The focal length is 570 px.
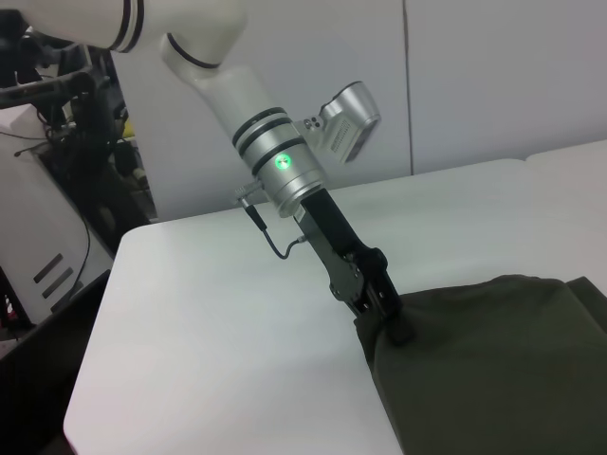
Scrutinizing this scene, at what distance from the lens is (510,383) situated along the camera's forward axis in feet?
1.467

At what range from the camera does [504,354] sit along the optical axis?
18.72 inches

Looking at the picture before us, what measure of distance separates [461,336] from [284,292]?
7.79 inches

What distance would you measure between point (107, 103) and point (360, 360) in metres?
1.342

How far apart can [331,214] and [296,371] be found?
140 mm

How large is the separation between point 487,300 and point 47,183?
1.542m

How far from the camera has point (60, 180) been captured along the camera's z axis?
5.697 ft

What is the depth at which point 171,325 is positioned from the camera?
59.3 cm

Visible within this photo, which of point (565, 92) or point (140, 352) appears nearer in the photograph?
point (140, 352)

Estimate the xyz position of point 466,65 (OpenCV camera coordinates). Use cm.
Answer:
(21.8, -22.6, 80.2)

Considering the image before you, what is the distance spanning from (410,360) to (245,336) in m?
0.165

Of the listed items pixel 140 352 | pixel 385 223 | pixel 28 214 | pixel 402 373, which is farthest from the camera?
pixel 28 214

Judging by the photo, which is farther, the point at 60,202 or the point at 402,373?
the point at 60,202

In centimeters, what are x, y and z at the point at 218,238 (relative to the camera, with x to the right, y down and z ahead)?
(-12.0, 1.3, 76.1)

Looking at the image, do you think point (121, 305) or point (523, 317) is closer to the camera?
point (523, 317)

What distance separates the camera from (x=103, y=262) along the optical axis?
1898mm

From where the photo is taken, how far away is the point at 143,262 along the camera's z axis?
731 mm

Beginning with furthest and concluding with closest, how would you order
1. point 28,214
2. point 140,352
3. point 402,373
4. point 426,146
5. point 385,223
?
point 28,214
point 426,146
point 385,223
point 140,352
point 402,373

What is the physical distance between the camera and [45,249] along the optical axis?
1.736m

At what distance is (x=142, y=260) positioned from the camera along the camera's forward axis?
73.7 cm

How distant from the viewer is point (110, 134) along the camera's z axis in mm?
1650

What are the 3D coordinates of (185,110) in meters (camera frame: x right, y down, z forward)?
(-0.171, -0.164, 0.796)

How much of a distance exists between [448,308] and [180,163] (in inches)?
18.28
